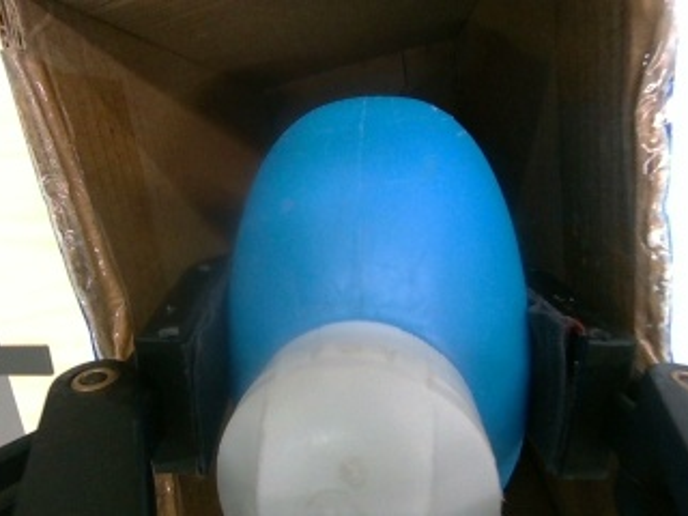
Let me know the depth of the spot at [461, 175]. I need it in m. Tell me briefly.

The spot at [461, 175] appears at a camera distance of 0.085 m.

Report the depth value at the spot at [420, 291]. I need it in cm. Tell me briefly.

From where the picture was taken, the spot at [420, 291] is about 7.4 cm away.

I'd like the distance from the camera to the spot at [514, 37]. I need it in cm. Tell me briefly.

The range from the camera to the spot at [514, 37] is 12.7 cm.

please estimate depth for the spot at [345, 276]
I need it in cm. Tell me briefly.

Measured from the camera, the spot at [345, 276] is 7.4 cm away.

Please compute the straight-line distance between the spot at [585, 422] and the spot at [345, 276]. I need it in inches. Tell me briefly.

The distance separating the spot at [585, 422] and the spot at [345, 276] is roughly 1.7 in.

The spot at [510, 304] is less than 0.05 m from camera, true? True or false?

False

